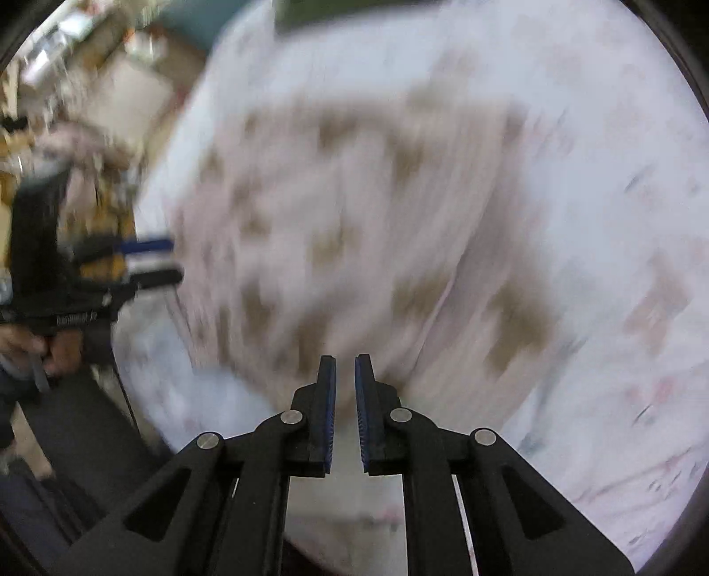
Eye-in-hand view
depth order the spot at pixel column 562, row 242 vs the spot at pixel column 450, row 198 - farther:
the spot at pixel column 450, row 198
depth to the spot at pixel column 220, row 282:
8.9 inches
the spot at pixel column 298, row 422 to the spot at pixel column 562, row 242 straight line:
6.5 inches
the spot at pixel column 391, row 172 camera depth:
6.9 inches
farther-by the spot at pixel column 212, row 395 vs the spot at pixel column 298, row 422:
5.5 inches
